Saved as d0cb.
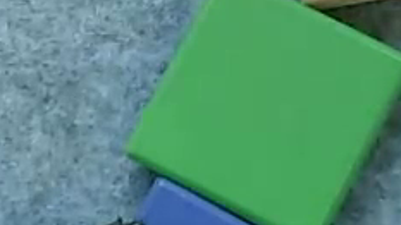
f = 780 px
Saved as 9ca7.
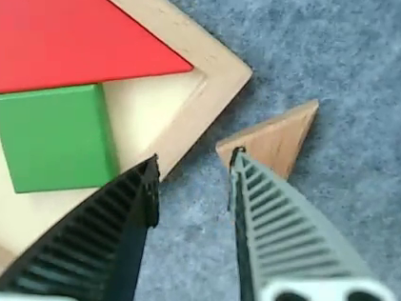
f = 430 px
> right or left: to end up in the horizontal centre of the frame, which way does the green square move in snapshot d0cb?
left
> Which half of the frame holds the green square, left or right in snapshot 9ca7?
left
